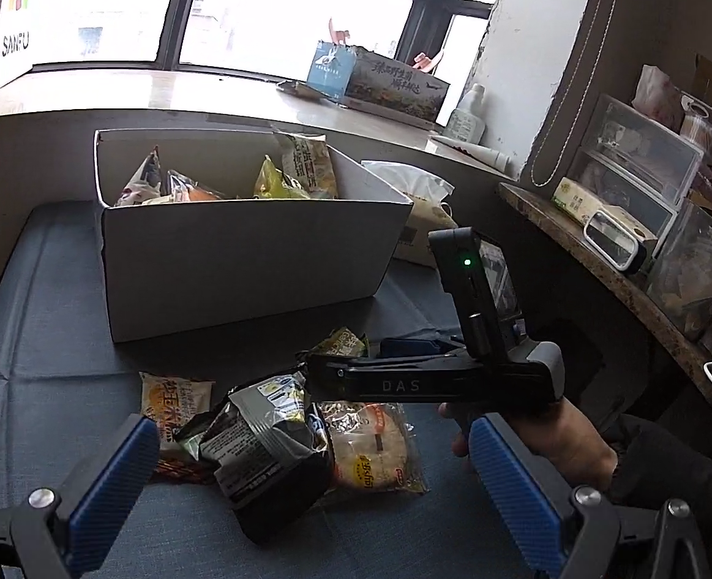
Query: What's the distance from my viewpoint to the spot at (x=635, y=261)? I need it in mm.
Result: about 553mm
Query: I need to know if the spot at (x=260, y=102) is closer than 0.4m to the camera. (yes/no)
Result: no
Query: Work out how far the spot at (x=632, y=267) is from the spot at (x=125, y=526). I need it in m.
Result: about 0.782m
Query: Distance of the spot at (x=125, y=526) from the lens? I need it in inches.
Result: about 6.0in
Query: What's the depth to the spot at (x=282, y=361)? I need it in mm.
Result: about 306mm
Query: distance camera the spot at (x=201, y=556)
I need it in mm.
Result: about 160mm
